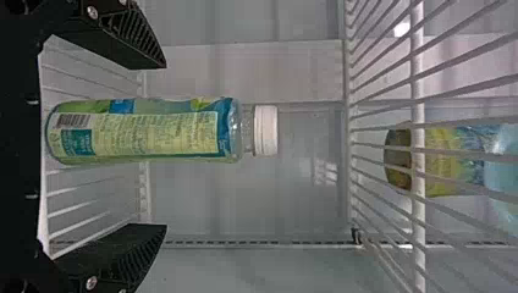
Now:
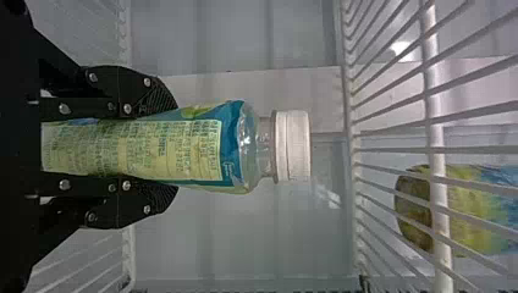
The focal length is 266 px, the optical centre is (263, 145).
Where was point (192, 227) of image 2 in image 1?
[202, 186]
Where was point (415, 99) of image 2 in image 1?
[403, 60]
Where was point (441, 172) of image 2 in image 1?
[421, 120]
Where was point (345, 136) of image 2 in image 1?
[343, 104]
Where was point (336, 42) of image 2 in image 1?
[338, 15]
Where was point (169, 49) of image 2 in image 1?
[181, 21]
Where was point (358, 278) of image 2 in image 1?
[350, 232]
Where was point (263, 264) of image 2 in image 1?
[265, 219]
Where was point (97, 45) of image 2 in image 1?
hidden
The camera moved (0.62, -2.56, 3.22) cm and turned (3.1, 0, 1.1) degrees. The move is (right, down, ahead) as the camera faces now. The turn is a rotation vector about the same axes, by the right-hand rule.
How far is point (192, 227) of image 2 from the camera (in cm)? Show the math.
Same point in image 1: (202, 186)
Lens distortion: small
Corrected for the turn = (202, 186) rotated by (-3.1, 0, -1.1) degrees = (202, 202)
Disparity in y = 202 - 227 = -25 px
Pixels from centre = 202 - 145 = 57 px
Depth = (focal length × move down - pixels from centre × move ahead) / disparity = (266 × (-2.56) - 57 × 3.22) / (-25) = (-680.96 - 183.54) / (-25) = -864.5 / (-25) = 34.6 cm
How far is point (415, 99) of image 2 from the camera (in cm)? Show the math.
Same point in image 1: (403, 60)
Lens distortion: small
Corrected for the turn = (403, 60) rotated by (-3.1, 0, -1.1) degrees = (399, 73)
Disparity in y = 73 - 99 = -26 px
Pixels from centre = 73 - 145 = -72 px
Depth = (focal length × move down - pixels from centre × move ahead) / disparity = (266 × (-2.56) - (-72) × 3.22) / (-26) = (-680.96 - (-231.84)) / (-26) = -449.12 / (-26) = 17.3 cm
